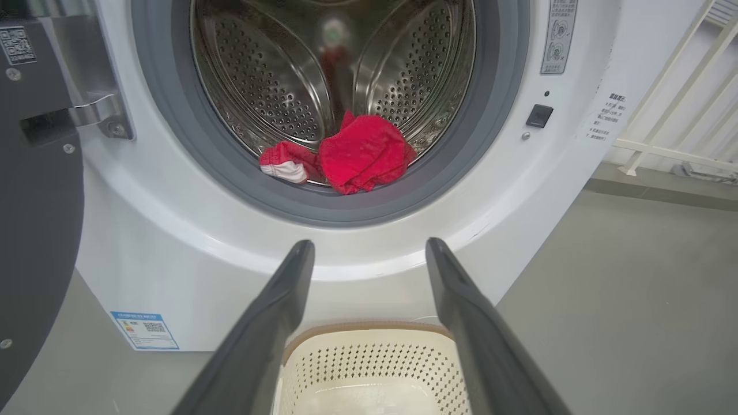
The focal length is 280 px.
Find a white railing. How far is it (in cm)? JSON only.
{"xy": [644, 143], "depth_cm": 137.4}
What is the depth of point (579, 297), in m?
0.786
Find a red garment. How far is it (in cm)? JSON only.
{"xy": [367, 154], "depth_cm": 37.7}
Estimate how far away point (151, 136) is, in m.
0.262
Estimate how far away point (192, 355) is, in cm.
49.3
